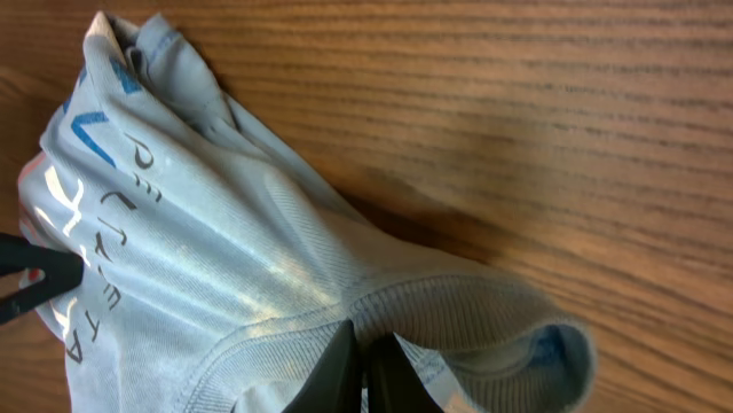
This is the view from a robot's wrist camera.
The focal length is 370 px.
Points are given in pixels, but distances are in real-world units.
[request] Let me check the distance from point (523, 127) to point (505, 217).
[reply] around 0.035 metres
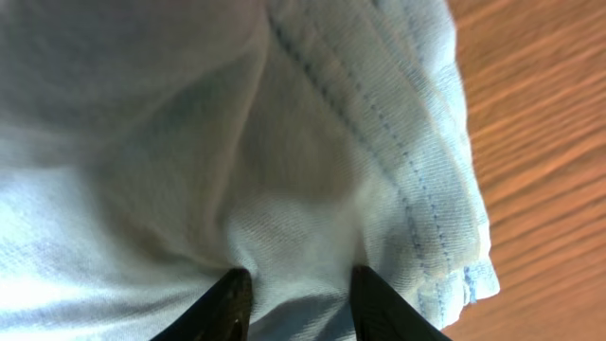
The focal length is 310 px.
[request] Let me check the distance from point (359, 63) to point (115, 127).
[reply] around 0.054 metres
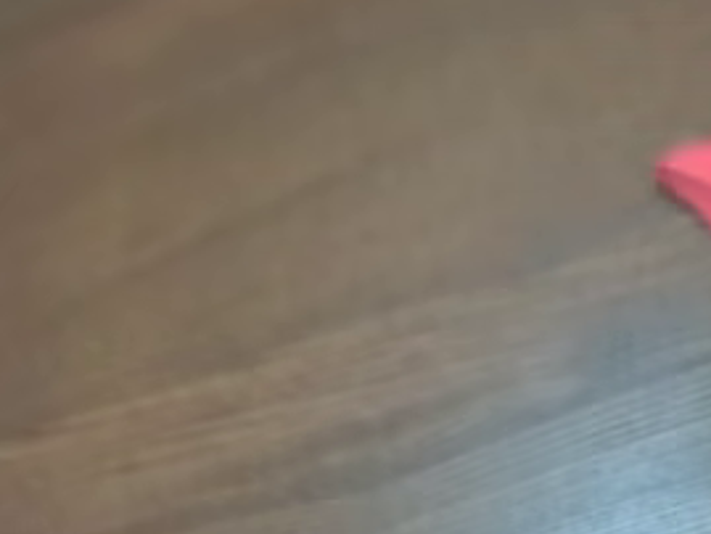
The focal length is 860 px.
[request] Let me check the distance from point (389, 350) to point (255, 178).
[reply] around 0.162 metres
